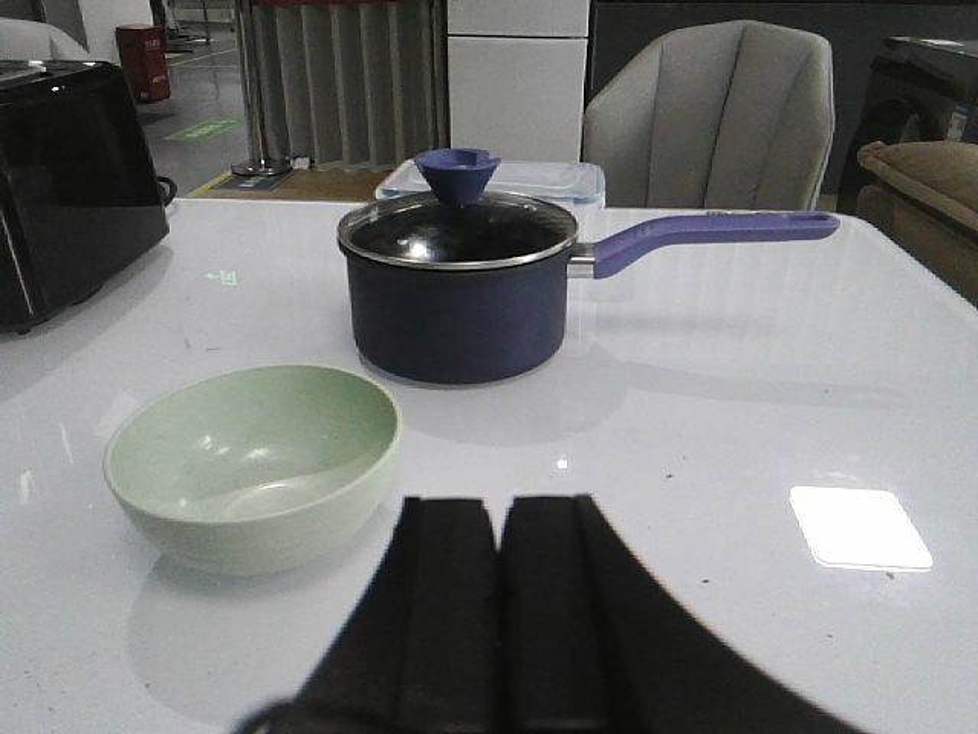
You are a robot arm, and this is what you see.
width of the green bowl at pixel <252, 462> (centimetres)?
12.9 cm
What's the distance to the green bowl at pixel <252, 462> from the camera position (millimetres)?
447 mm
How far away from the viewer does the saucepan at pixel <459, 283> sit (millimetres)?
482 mm
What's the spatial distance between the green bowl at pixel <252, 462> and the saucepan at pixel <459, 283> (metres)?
0.167 m
